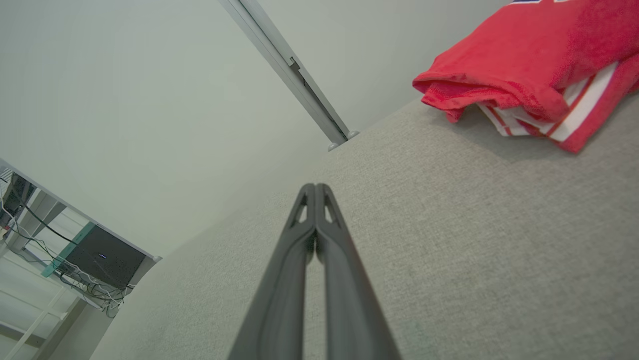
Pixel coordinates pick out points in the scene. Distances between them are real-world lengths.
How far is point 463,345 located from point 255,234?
295mm

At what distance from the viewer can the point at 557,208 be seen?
0.510 ft

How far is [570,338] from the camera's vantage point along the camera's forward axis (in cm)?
11.4

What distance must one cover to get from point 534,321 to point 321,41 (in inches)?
24.54

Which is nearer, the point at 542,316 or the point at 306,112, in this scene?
the point at 542,316

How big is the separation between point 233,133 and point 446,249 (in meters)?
0.682

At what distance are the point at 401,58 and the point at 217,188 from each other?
2.291 feet

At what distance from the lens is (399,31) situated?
1.861 feet

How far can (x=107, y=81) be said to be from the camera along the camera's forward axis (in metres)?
0.658

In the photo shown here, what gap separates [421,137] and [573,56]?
150 mm

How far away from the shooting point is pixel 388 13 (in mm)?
549

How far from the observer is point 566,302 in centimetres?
12.4

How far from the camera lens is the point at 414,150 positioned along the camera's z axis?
28.4cm

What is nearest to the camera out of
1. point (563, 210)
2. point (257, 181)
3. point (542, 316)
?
point (542, 316)

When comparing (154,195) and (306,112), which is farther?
(154,195)

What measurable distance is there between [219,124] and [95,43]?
0.361m

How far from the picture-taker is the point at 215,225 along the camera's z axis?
0.531 m

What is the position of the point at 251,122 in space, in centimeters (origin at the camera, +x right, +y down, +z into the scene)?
(-19.5, -15.8, 71.3)

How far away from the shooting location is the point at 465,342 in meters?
0.139

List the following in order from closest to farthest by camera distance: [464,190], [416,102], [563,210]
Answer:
1. [563,210]
2. [464,190]
3. [416,102]

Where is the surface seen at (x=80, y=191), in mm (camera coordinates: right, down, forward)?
(-898, 55, 888)

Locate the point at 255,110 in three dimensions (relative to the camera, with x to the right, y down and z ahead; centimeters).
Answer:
(-17.8, -18.8, 69.4)

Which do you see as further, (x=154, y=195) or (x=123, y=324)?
(x=154, y=195)
